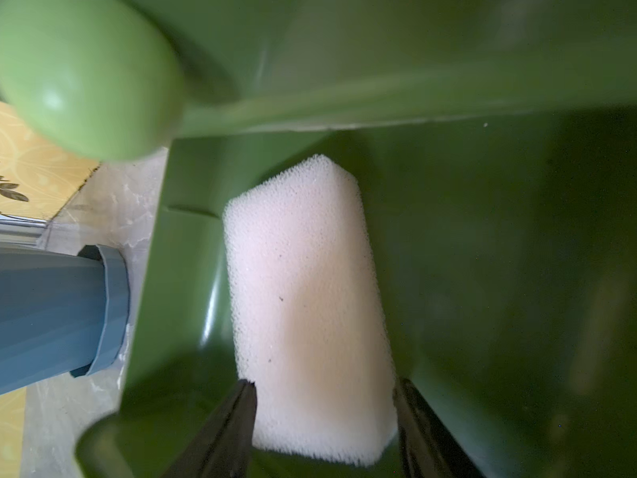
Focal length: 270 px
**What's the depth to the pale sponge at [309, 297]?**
12.1 centimeters

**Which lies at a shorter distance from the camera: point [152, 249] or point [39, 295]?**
point [152, 249]

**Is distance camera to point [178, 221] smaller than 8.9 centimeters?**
nope

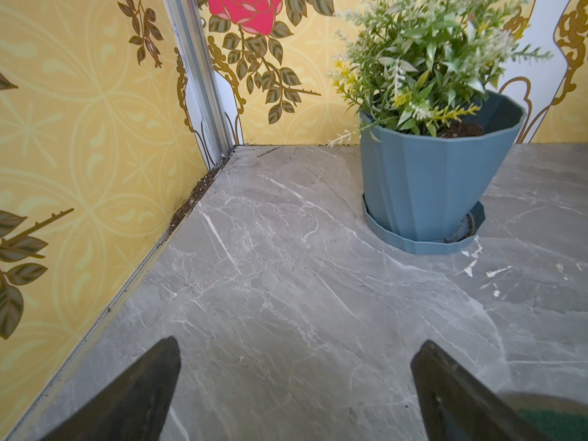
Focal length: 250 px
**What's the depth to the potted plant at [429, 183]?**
21.0 centimeters

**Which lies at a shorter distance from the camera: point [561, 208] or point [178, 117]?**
point [561, 208]

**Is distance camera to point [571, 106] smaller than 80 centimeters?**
yep

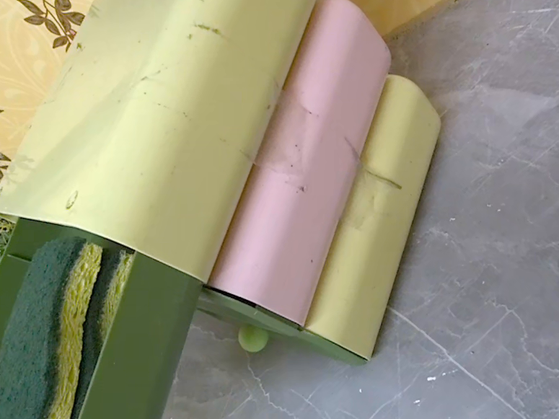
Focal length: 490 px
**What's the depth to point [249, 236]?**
27.3 centimeters

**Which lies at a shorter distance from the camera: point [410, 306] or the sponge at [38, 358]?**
the sponge at [38, 358]

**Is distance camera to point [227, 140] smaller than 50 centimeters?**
yep

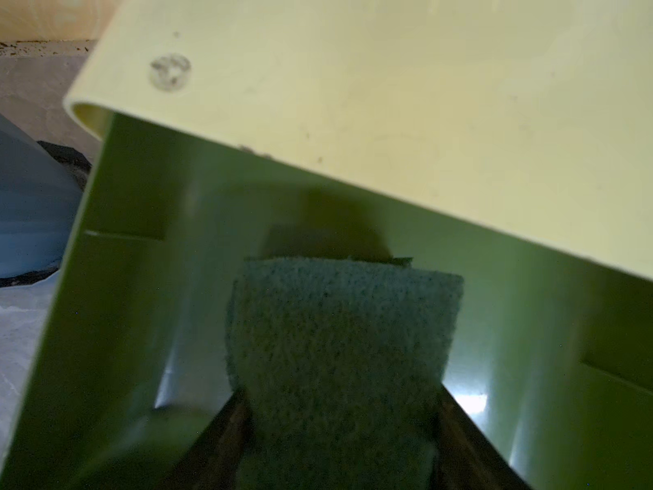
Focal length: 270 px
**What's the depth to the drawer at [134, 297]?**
11.2 centimeters

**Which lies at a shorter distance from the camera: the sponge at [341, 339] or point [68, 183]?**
the sponge at [341, 339]

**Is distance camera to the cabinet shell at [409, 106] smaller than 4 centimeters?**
nope

